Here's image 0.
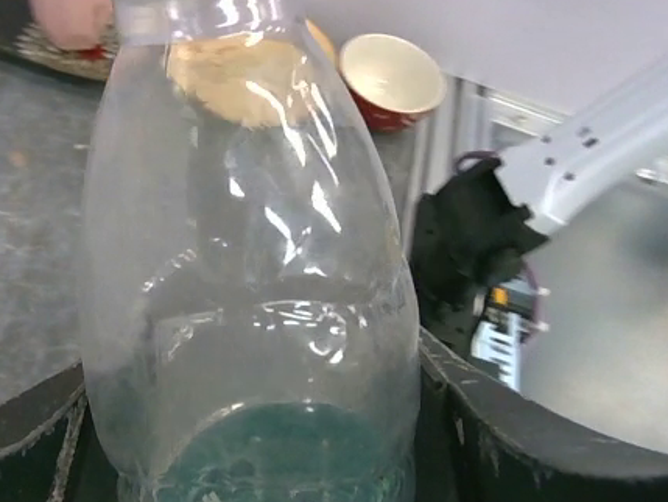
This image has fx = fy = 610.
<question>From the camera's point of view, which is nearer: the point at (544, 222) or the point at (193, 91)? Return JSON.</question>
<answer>{"estimate": "point at (193, 91)"}</answer>
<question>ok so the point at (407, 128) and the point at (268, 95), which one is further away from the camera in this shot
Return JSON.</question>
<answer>{"estimate": "point at (407, 128)"}</answer>
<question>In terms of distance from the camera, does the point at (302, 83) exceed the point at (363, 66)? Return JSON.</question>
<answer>{"estimate": false}</answer>
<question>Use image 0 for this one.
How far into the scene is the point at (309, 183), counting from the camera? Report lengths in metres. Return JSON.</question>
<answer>{"estimate_m": 0.084}</answer>
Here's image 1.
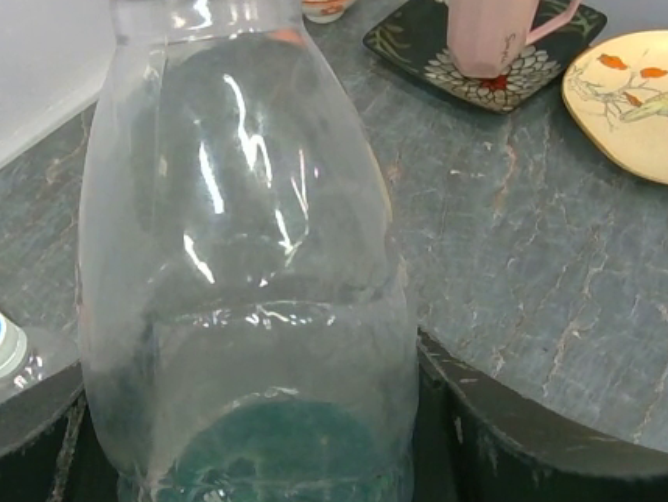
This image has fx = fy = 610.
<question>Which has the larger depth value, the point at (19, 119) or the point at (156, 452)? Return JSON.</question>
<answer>{"estimate": "point at (19, 119)"}</answer>
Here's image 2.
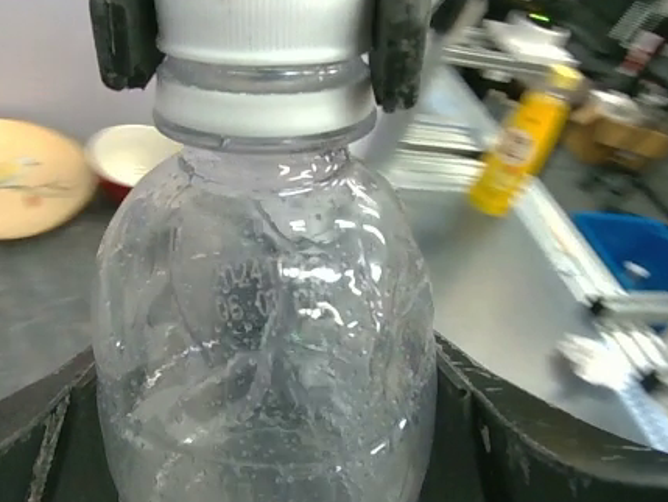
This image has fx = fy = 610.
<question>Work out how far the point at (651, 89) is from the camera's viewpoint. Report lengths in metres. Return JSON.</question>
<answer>{"estimate_m": 3.204}</answer>
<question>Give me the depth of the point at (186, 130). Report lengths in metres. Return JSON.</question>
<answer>{"estimate_m": 0.085}</answer>
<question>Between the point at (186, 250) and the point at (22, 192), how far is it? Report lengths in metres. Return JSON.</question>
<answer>{"estimate_m": 0.638}</answer>
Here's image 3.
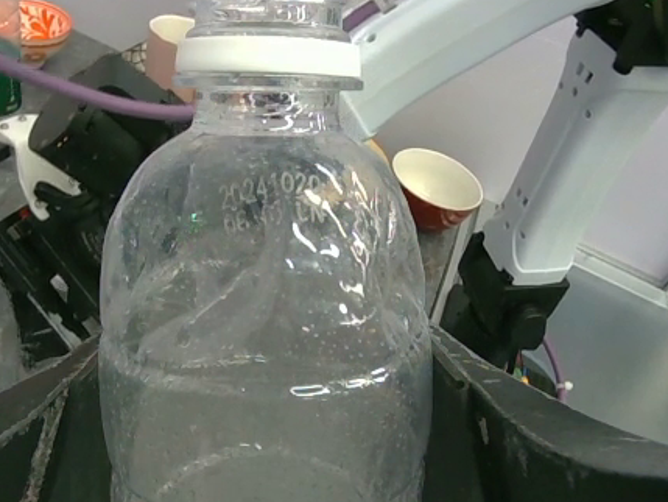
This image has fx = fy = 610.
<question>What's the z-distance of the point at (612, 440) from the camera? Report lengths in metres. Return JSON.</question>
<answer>{"estimate_m": 0.081}</answer>
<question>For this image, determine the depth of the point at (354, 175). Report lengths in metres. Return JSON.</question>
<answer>{"estimate_m": 0.097}</answer>
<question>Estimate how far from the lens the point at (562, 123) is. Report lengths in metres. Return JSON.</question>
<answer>{"estimate_m": 0.425}</answer>
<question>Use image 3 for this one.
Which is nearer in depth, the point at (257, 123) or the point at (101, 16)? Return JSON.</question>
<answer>{"estimate": "point at (257, 123)"}</answer>
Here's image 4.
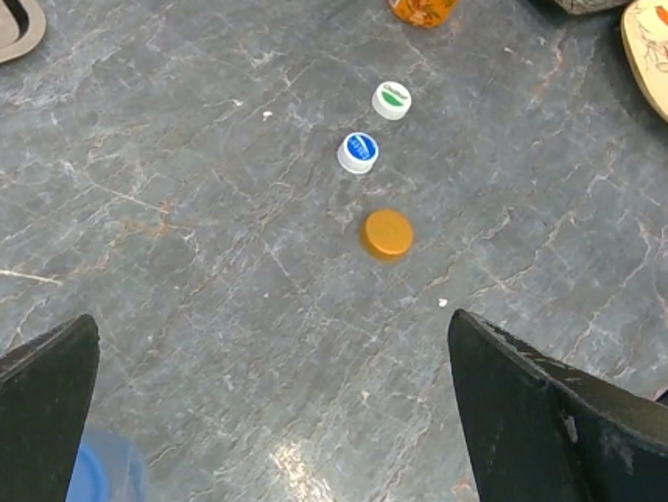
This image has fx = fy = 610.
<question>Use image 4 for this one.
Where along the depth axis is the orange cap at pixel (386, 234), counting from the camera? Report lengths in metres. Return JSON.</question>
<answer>{"estimate_m": 0.468}</answer>
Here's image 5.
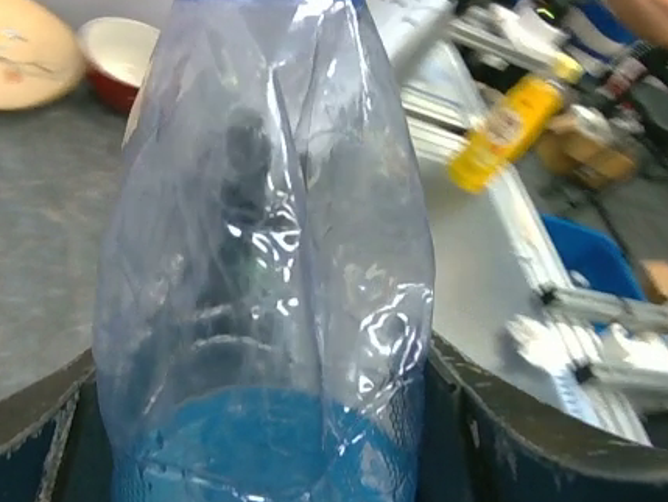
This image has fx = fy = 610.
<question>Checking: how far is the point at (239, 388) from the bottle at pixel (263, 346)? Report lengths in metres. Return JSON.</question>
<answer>{"estimate_m": 0.007}</answer>
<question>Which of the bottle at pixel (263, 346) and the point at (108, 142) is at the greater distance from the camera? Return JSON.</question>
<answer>{"estimate": "point at (108, 142)"}</answer>
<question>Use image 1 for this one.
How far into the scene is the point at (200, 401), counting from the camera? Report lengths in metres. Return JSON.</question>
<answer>{"estimate_m": 0.079}</answer>
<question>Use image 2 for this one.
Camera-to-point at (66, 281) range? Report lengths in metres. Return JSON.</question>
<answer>{"estimate_m": 0.583}</answer>
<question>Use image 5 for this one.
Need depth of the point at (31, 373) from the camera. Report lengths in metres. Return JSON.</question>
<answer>{"estimate_m": 0.433}</answer>
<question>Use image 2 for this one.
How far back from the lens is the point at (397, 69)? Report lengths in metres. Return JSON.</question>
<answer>{"estimate_m": 0.076}</answer>
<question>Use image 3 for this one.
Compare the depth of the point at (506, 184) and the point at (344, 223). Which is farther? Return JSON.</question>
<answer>{"estimate": "point at (506, 184)"}</answer>
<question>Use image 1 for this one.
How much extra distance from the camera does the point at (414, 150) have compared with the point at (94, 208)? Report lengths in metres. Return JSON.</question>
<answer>{"estimate_m": 0.529}</answer>
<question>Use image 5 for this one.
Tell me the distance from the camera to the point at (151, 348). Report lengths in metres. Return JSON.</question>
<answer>{"estimate_m": 0.085}</answer>
